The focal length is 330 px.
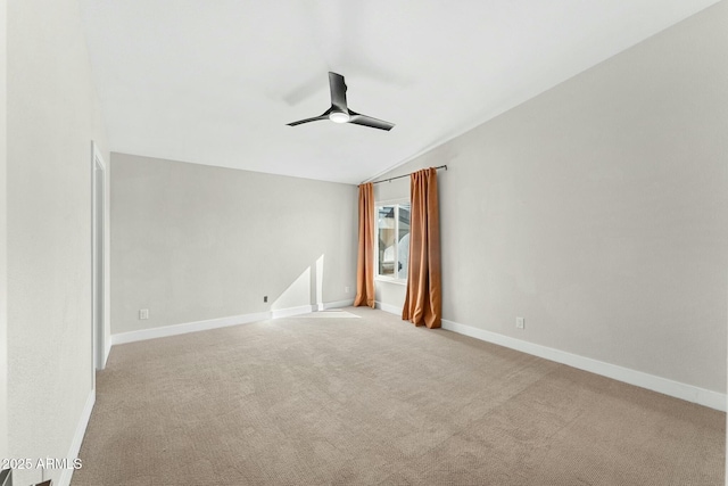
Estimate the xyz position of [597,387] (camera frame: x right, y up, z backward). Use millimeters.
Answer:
(2076, -1283, -2896)

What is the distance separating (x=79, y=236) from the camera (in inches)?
83.0

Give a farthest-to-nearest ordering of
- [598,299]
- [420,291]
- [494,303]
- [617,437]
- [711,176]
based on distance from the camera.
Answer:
[420,291] → [494,303] → [598,299] → [711,176] → [617,437]

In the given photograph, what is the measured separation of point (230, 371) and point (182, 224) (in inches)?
88.1

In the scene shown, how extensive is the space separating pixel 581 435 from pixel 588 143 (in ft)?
8.72

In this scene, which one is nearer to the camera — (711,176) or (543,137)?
(711,176)

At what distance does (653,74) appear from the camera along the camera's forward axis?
2879 mm

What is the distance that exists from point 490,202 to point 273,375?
3232mm

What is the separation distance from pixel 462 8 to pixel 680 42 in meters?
1.99

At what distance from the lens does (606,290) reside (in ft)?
10.4

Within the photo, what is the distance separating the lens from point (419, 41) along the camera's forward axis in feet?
8.73

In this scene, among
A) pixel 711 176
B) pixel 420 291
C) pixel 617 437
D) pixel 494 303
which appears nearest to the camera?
pixel 617 437

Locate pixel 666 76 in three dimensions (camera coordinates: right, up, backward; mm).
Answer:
(2610, 1435, -2818)

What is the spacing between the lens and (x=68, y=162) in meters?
1.82

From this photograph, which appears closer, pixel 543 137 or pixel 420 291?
pixel 543 137

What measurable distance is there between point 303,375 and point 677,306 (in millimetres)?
3334

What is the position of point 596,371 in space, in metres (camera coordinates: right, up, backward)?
(2.28, -1.26, -3.20)

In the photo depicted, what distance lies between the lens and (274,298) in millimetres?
5285

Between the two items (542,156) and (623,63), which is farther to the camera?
(542,156)

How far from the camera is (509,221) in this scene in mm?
3971

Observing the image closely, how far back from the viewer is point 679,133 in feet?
9.04

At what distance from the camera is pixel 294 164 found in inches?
196

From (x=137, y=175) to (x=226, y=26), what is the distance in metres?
2.66
